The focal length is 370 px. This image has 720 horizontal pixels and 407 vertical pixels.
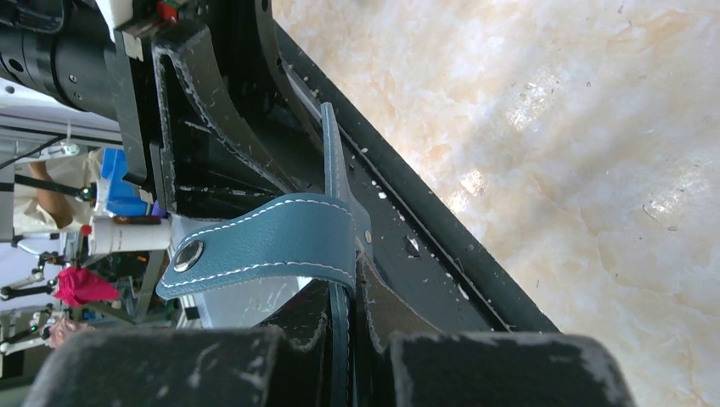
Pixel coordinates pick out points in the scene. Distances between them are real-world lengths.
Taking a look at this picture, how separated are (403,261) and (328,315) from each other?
0.272 meters

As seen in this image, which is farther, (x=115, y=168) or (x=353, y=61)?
(x=115, y=168)

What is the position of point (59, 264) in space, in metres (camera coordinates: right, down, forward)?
(-2.055, 0.402, 2.473)

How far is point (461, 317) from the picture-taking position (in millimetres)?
305

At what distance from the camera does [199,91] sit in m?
0.140

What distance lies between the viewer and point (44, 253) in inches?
102.62

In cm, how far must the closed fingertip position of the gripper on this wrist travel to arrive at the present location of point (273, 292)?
40.2

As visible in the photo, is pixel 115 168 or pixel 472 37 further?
pixel 115 168

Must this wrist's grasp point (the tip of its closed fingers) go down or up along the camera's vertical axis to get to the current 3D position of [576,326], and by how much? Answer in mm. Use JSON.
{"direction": "down", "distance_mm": 59}

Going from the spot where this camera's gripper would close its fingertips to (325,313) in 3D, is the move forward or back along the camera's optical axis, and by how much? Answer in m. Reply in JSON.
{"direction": "back", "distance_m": 0.064}

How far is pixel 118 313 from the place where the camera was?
129.60 inches

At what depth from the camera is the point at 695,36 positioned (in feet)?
0.663

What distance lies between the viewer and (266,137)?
0.215 metres

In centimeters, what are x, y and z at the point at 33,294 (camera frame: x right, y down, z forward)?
(-218.1, 59.2, 242.1)

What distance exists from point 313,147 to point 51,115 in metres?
0.638

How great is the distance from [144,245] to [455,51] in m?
0.842

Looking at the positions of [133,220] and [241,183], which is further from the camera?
[133,220]

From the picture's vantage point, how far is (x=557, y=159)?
0.832 feet

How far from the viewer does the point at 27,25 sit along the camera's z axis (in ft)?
0.494

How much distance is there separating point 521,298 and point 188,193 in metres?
0.239

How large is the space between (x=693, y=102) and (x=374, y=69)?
26.9 cm

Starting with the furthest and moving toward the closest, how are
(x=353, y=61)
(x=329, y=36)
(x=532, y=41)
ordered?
(x=329, y=36) > (x=353, y=61) > (x=532, y=41)

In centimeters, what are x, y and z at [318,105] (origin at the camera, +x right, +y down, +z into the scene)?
(-5.3, -12.9, 47.0)

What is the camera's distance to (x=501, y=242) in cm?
28.2

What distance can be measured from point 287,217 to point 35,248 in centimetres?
378.0

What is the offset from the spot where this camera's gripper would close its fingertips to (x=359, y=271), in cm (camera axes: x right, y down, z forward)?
(0.4, 0.0, -3.4)

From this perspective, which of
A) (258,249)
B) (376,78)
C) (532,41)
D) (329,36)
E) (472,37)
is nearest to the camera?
(258,249)
